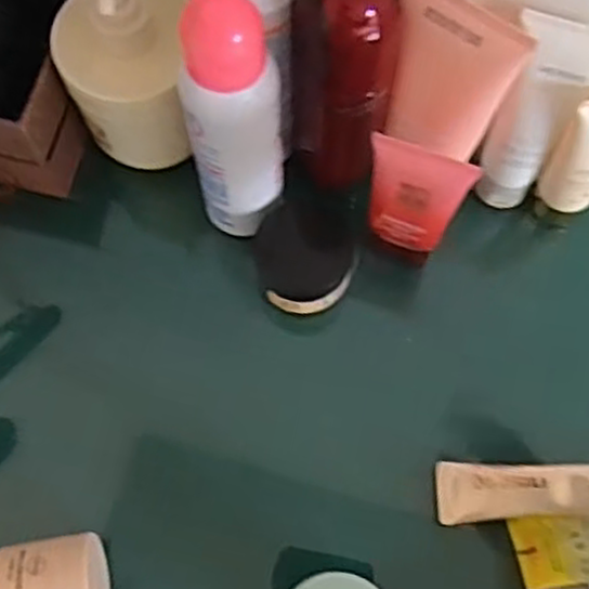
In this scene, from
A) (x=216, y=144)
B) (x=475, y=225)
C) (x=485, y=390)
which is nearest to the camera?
(x=216, y=144)

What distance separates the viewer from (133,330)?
1105mm

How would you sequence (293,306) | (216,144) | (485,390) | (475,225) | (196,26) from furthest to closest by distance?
(485,390) > (475,225) > (293,306) > (216,144) > (196,26)

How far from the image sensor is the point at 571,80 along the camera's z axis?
0.39m

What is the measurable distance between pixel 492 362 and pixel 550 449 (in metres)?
0.08

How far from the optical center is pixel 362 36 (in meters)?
0.37

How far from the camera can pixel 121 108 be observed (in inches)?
17.57

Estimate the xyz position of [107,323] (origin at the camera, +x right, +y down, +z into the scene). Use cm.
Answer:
(-24.9, 3.9, 109.4)

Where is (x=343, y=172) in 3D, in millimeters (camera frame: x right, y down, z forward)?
(30, -73, 489)

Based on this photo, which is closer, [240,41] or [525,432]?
[240,41]

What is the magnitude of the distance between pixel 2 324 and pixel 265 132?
2.350 ft

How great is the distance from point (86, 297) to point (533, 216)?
2.271 feet

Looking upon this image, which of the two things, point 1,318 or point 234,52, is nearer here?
point 234,52

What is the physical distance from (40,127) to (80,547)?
0.737 ft

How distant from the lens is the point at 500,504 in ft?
1.44

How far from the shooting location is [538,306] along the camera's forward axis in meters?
0.62

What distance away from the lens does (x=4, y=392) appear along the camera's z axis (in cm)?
108.4

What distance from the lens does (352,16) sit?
0.36m

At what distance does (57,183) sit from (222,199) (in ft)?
0.37

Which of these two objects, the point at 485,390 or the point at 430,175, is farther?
the point at 485,390

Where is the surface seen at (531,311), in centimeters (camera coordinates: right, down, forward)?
(18.3, 1.3, 61.9)

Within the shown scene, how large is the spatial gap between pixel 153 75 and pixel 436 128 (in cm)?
15.1

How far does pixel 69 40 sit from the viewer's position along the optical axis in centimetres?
43.4
